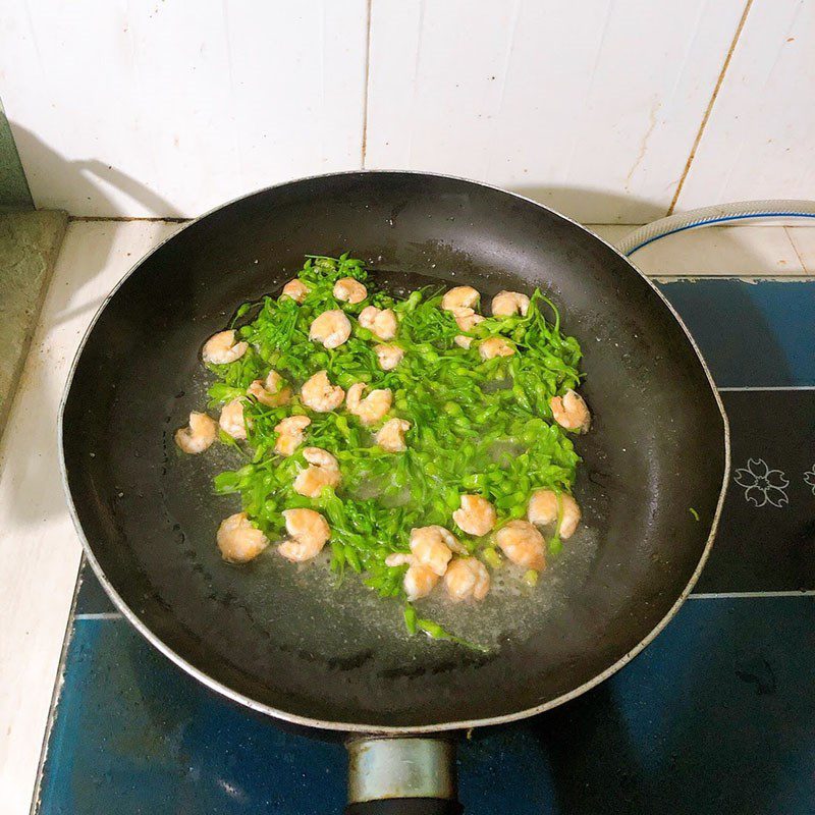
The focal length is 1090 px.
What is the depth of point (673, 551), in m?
0.491
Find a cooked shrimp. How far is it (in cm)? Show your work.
Location: (304, 535)
Edges: (293, 561), (313, 509)
Span in pixels = sqrt((313 - 293)**2 + (561 - 509)**2) = 56 px
Actual span ~ 2.5 cm
Distance from the camera = focal length * actual span / span in pixels = 1090 * 2.5 / 56 = 48.7 cm
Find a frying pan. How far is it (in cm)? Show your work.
Location: (315, 626)
Edges: (65, 452), (722, 493)
Span in pixels = sqrt((722 - 65)**2 + (493 - 452)**2) = 658 px
Actual span ~ 30.4 cm
Distance from the camera = focal length * actual span / span in pixels = 1090 * 30.4 / 658 = 50.4 cm
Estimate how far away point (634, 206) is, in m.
0.663
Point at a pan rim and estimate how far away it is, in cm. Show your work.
Location: (358, 724)
Edges: (62, 485), (719, 515)
Span in pixels = sqrt((719 - 62)**2 + (515 - 485)**2) = 658 px
Actual span ~ 24.9 cm
Distance from the camera = focal length * actual span / span in pixels = 1090 * 24.9 / 658 = 41.2 cm
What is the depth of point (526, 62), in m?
0.575
